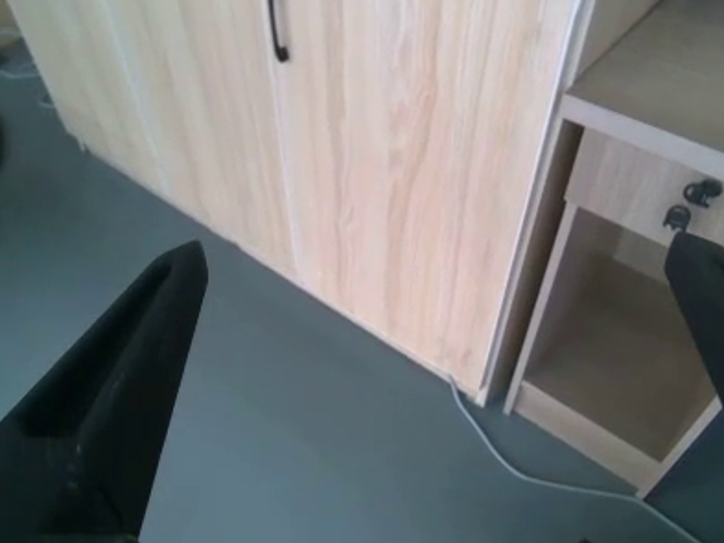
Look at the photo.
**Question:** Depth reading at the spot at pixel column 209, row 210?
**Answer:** 126.1 cm

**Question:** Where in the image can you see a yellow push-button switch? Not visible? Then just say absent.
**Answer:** absent

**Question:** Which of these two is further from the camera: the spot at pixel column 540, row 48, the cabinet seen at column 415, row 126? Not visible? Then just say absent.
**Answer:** the cabinet seen at column 415, row 126

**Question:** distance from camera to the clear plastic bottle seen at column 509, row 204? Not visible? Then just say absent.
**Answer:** absent

